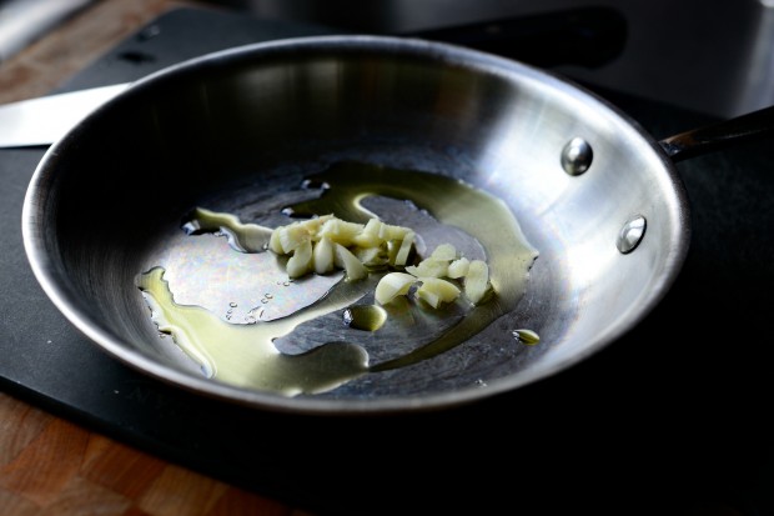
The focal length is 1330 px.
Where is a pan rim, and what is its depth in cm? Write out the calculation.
Pixel: (326, 405)
Endpoints: (26, 250), (685, 210)
Size in the image = sqrt((685 - 26)**2 + (250 - 210)**2) = 660 px
Real size ~ 21.5 cm
Depth = focal length * real size / size in the image = 1330 * 21.5 / 660 = 43.3 cm
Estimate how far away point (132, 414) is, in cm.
44.2
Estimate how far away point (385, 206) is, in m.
0.551
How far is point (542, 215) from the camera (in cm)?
54.6
